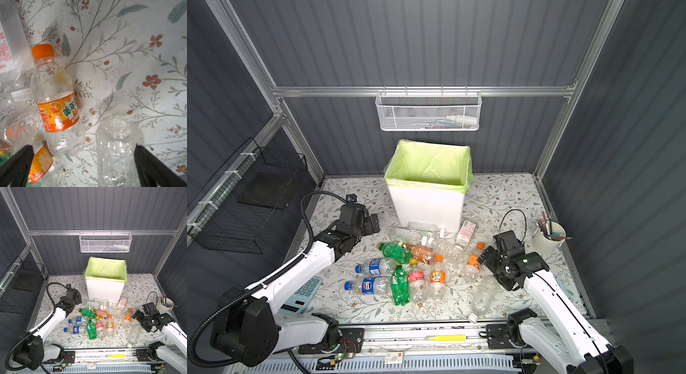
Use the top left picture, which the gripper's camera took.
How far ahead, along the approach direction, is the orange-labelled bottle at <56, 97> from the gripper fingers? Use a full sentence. In the gripper's forward direction, the gap from the tips to the orange-labelled bottle at <56, 97> measures 5.2 centimeters.
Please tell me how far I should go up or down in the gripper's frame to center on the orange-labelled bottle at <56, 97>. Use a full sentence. To line the gripper up with the orange-labelled bottle at <56, 97> in its own frame, it must move 2.3 centimeters up.
